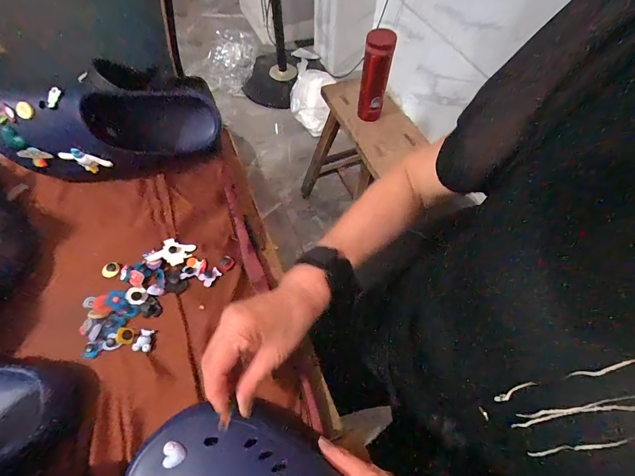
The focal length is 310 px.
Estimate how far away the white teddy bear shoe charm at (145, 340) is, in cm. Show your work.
Edge pixels: (145, 329), (141, 352)
True size ≈ 2.8 cm
Size in pixels = √((145 − 141)² + (352 − 329)²) = 23 px
Depth = focal length × true size / size in pixels = 310 × 2.8 / 23 = 37.7 cm
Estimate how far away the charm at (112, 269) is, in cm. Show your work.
Edge pixels: (101, 270), (120, 270)
True size ≈ 2.6 cm
Size in pixels = 120 − 101 = 19 px
Depth = focal length × true size / size in pixels = 310 × 2.6 / 19 = 42.4 cm
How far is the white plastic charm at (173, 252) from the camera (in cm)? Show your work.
Edge pixels: (143, 257), (196, 246)
True size ≈ 7.4 cm
Size in pixels = √((196 − 143)² + (257 − 246)²) = 54 px
Depth = focal length × true size / size in pixels = 310 × 7.4 / 54 = 42.5 cm
